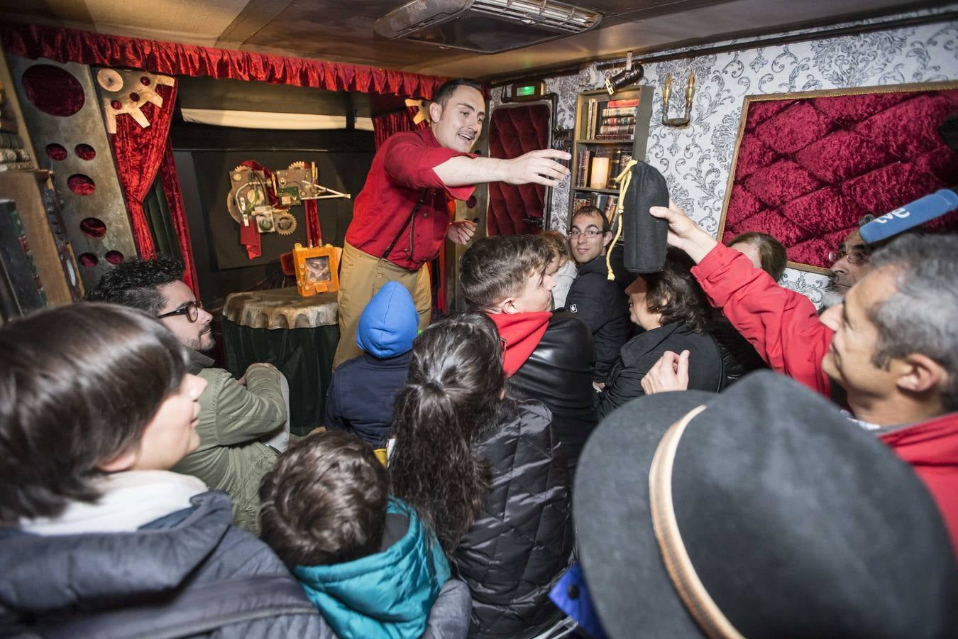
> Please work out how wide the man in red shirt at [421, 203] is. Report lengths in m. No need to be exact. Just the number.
0.5
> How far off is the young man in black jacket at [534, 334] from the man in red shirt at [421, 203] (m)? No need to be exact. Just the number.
1.0
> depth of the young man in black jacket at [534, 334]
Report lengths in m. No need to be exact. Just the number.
1.3
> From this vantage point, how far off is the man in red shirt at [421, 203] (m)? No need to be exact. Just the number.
2.0
